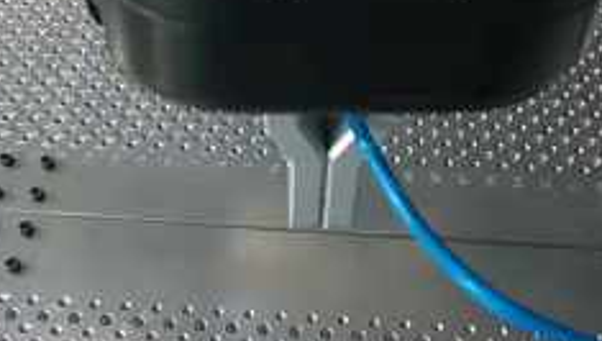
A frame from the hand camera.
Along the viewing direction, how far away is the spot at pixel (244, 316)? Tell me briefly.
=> The depth is 20 inches.
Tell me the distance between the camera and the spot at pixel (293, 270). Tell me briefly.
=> Somewhere near 20 inches.
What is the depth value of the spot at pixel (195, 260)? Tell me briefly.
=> It's 21 inches away.
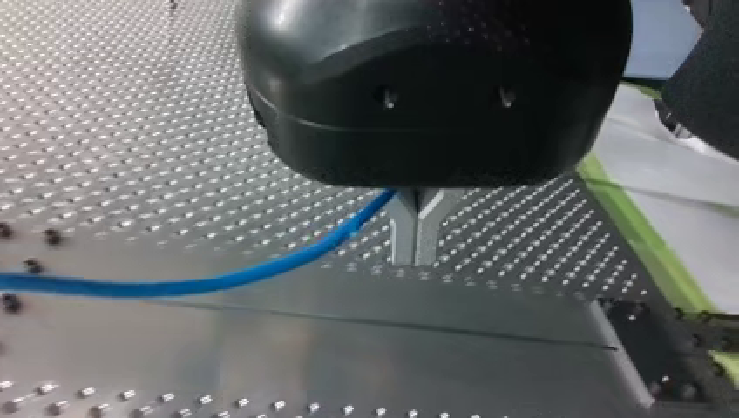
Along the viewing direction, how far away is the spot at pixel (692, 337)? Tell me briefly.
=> The depth is 17 inches.
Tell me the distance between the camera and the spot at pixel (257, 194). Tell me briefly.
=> Somewhere near 18 inches.
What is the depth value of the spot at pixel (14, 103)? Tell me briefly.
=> It's 19 inches away.
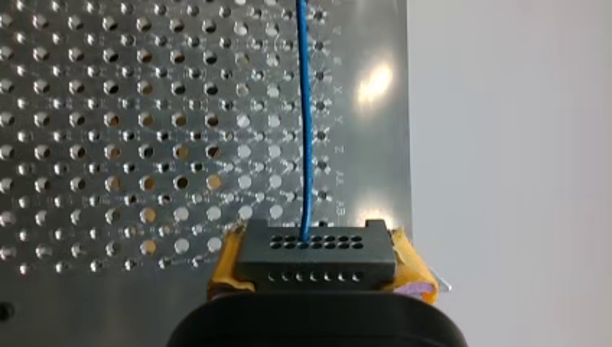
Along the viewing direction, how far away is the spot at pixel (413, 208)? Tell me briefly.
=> The depth is 12 inches.
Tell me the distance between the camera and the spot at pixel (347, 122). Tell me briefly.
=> Somewhere near 11 inches.
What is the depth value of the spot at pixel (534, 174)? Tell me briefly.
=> It's 13 inches away.
